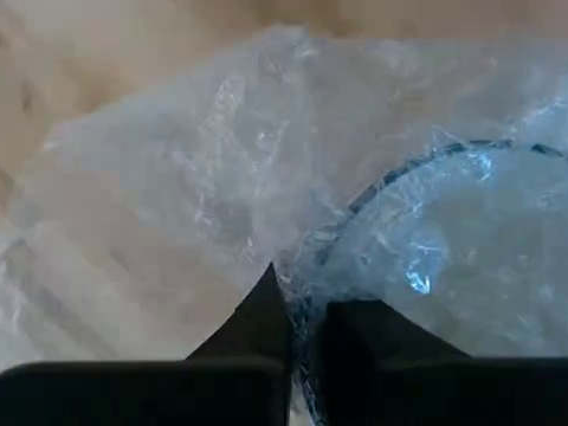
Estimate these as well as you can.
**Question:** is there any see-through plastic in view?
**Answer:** Yes, there's clear plastic across much of the view.

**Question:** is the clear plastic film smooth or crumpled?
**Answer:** It's crumpled, with lots of creases.

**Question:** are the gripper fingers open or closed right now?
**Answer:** They're nearly closed, with just a narrow gap between the tips.

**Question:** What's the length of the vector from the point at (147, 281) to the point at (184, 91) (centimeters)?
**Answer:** 10.2 cm

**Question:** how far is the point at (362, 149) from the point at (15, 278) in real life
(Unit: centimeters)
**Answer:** 19.5 cm

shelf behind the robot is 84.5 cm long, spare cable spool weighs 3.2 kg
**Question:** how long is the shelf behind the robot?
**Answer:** 84.5 cm

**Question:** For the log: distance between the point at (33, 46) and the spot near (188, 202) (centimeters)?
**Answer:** 11.5 cm

